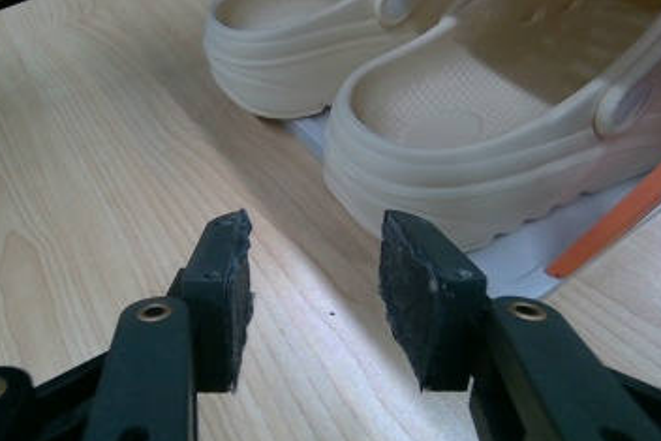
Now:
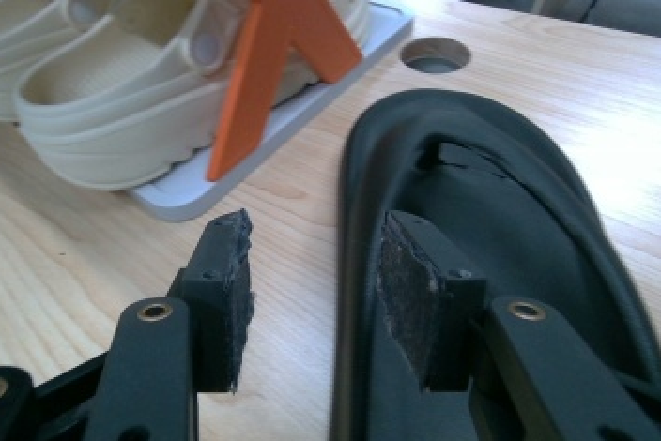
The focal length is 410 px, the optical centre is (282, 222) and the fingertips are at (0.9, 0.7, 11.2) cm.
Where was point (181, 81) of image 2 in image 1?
[572, 141]
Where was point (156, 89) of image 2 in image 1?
[544, 147]
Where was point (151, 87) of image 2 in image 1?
[539, 144]
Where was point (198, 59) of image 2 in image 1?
[616, 116]
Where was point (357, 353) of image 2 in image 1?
out of view
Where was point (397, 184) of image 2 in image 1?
out of view
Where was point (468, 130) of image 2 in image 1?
out of view
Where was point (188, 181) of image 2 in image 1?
[507, 261]
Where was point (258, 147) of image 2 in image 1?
[617, 240]
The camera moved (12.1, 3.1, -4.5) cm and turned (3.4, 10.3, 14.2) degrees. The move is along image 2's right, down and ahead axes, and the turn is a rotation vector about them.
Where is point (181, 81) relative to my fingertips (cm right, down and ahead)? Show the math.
Match in image 1: (572, 141)
Lens distortion: small
Without the rotation = (572, 141) rotated by (-3.4, -10.3, -14.2) degrees = (449, 120)
Shift in x = 449 - 181 = 268 px
Pixels from centre = 449 - 282 = 167 px
Depth = (focal length * move right - pixels from centre * move ahead) / shift = (410 * 12.1 - 167 * (-4.5)) / 268 = (4961 - (-751.5)) / 268 = 5712.5 / 268 = 21.3 cm
Right of the camera = (x - centre x) * depth / focal length = (181 - 282) * 21.3 / 410 = -5.2 cm
Down from the camera = (y - centre y) * depth / focal length = (81 - 222) * 21.3 / 410 = -7.3 cm
Offset = (right, down, depth) - fingertips = (-5.2, -7.3, 21.3) - (0.9, 0.7, 11.2) = (-6.1, -8.0, 10.1) cm
Would closing now pinch that exact spot? no
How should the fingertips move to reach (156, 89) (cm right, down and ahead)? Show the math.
Match in image 1: (544, 147)
Lens distortion: small
Without the rotation = (544, 147) rotated by (-3.4, -10.3, -14.2) degrees = (428, 130)
Shift in x = 428 - 156 = 272 px
Pixels from centre = 428 - 282 = 146 px
Depth = (focal length * move right - pixels from centre * move ahead) / shift = (410 * 12.1 - 146 * (-4.5)) / 272 = (4961 - (-657)) / 272 = 5618 / 272 = 20.7 cm
Right of the camera = (x - centre x) * depth / focal length = (156 - 282) * 20.7 / 410 = -6.4 cm
Down from the camera = (y - centre y) * depth / focal length = (89 - 222) * 20.7 / 410 = -6.7 cm
Offset = (right, down, depth) - fingertips = (-6.4, -6.7, 20.7) - (0.9, 0.7, 11.2) = (-7.3, -7.4, 9.5) cm
Would closing now pinch that exact spot? no
